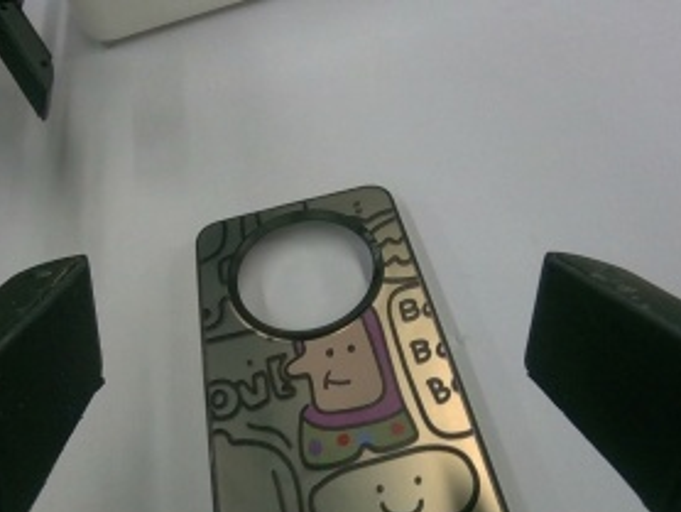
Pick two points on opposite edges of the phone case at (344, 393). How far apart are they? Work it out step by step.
Physical span ≈ 7.9 cm
Edges: (206, 405), (462, 384)
Span in the image = √((462 - 206)² + (405 - 384)²) = 257 px
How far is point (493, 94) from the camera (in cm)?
23.7
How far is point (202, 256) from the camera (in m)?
0.204
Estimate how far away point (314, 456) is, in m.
0.154
